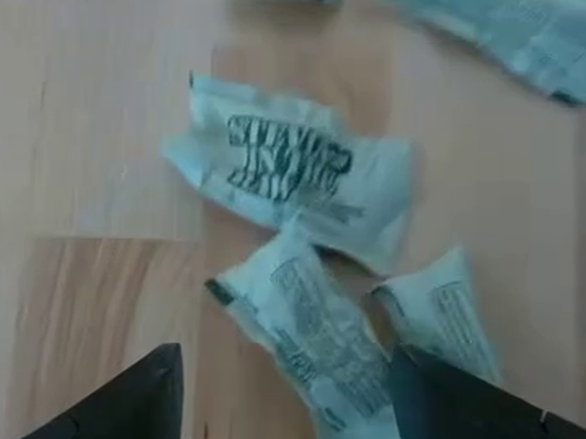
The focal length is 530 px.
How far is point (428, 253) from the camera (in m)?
0.121
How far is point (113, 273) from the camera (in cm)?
12.4
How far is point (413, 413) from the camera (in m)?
0.094
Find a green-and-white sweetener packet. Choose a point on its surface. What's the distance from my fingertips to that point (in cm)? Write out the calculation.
Where the fingertips would meet: pixel (290, 368), depth ≈ 11.0 cm
Green-and-white sweetener packet: pixel (266, 154), depth ≈ 11.6 cm
Ahead = object depth - fingertip depth = 11.6 - 11.0 = 0.6 cm
Right of the fingertips ≈ -0.5 cm
Down from the fingertips ≈ -4.6 cm
Total distance = √(ahead² + right² + down²) = √(0.6² + (-0.5)² + (-4.6)²) = 4.7 cm
